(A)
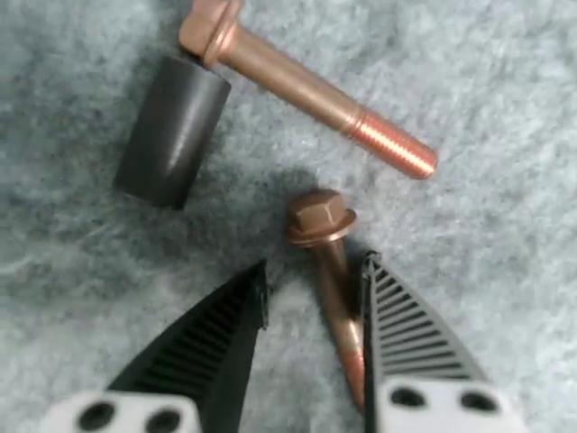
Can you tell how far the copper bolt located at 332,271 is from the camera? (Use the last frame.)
About 0.113 meters.
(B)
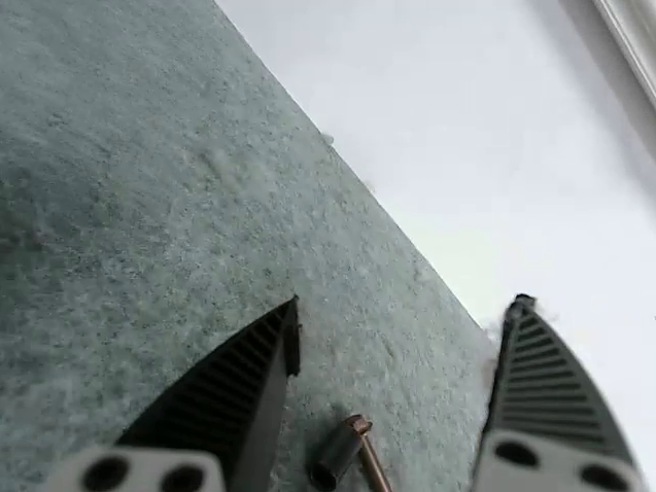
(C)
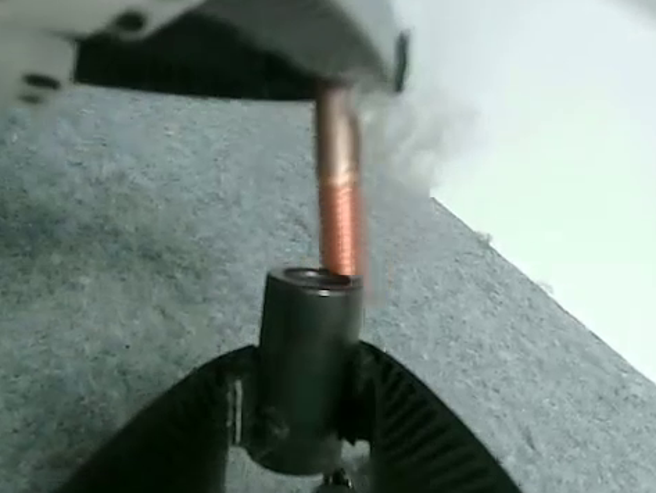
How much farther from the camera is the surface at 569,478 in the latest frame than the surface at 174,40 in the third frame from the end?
0.231 meters.
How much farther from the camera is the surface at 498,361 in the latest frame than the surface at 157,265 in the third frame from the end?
0.283 meters.
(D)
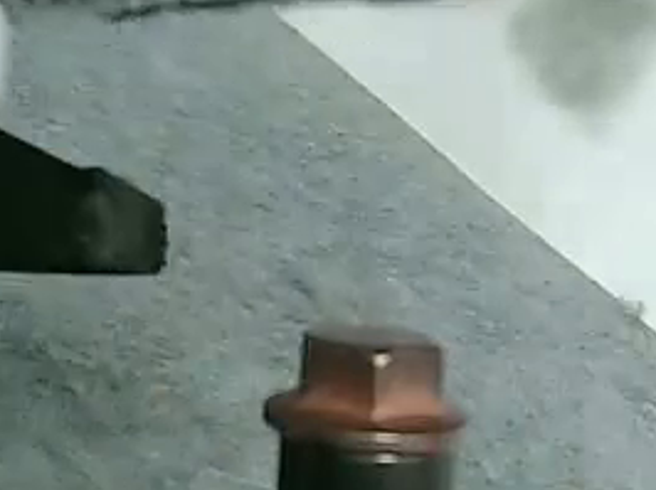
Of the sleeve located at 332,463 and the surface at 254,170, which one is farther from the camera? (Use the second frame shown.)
The surface at 254,170.
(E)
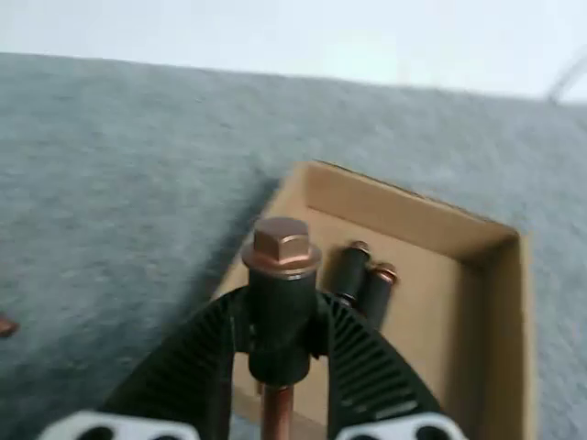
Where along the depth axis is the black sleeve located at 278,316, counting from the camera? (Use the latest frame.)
About 0.111 meters.
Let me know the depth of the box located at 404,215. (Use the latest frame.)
About 0.286 meters.
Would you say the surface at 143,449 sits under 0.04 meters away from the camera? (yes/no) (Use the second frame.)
No.
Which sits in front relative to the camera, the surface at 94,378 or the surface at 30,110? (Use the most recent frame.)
The surface at 94,378.
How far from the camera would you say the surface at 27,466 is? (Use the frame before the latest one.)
About 0.286 meters.
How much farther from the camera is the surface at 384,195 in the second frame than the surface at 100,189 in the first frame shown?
0.377 meters.
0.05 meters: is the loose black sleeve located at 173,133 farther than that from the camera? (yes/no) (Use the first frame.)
Yes.
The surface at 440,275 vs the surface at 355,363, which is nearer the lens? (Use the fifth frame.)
The surface at 355,363.
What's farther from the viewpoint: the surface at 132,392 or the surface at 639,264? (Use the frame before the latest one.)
The surface at 639,264.
